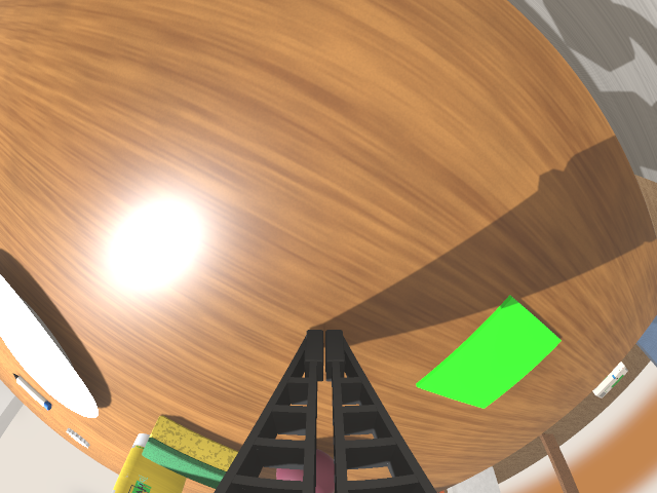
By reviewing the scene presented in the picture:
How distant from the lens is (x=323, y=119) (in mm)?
79

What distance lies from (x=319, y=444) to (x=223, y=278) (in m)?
0.140

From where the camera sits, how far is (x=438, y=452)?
169 millimetres

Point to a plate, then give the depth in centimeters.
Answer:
[41, 353], 14.5 centimeters

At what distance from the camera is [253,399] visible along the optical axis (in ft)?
0.447

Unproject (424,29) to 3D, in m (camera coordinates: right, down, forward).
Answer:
(0.030, -0.068, 0.064)

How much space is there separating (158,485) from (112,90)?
0.928 feet

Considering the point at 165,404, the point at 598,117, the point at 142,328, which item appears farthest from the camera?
the point at 165,404

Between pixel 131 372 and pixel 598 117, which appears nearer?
pixel 598 117

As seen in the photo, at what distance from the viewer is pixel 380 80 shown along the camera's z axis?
7.3cm

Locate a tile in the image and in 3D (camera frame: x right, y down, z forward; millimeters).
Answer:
(493, 356), at (84, 56, 117)

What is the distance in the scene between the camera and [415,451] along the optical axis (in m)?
0.165

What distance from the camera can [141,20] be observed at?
0.198 ft

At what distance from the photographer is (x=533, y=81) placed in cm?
6.7

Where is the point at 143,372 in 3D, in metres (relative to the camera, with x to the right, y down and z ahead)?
(-0.117, 0.079, 0.135)

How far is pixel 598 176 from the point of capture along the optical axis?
78 millimetres

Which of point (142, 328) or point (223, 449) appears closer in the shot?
point (142, 328)

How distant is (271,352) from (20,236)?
0.183 metres

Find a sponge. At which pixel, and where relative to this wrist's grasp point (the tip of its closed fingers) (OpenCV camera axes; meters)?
(188,453), offset (-0.101, 0.112, 0.032)

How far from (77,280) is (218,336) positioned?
91 millimetres
